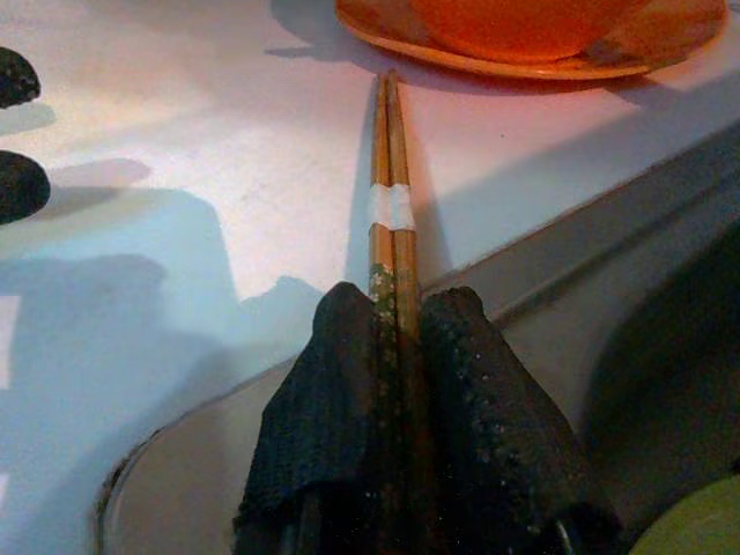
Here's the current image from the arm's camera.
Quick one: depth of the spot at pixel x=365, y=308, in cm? approximately 9.4 cm
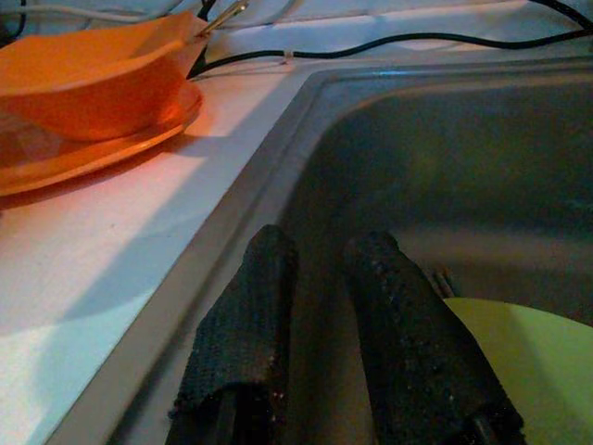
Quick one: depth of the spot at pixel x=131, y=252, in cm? approximately 17.2 cm
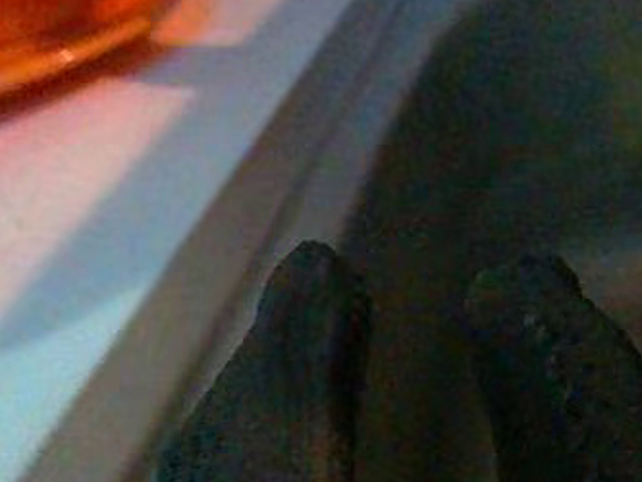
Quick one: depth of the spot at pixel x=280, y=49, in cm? approximately 26.7 cm
